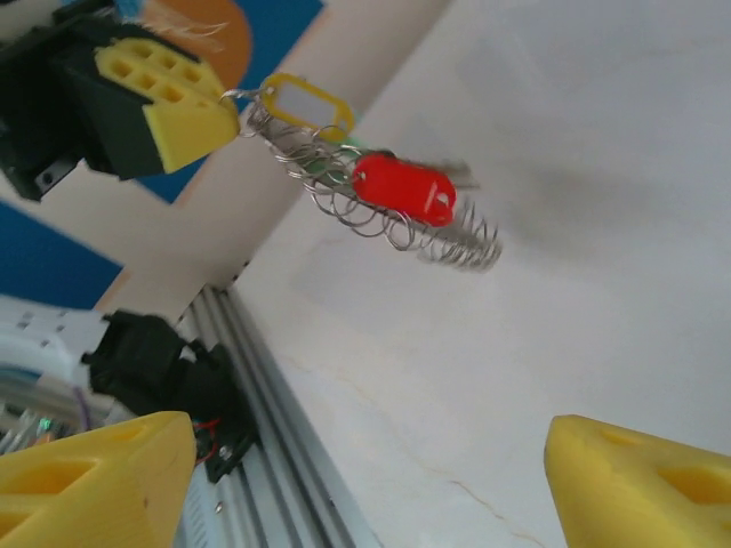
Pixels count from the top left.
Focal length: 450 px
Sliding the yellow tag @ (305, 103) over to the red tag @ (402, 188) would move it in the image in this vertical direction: down.
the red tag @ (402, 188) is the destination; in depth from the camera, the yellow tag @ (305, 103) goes closer
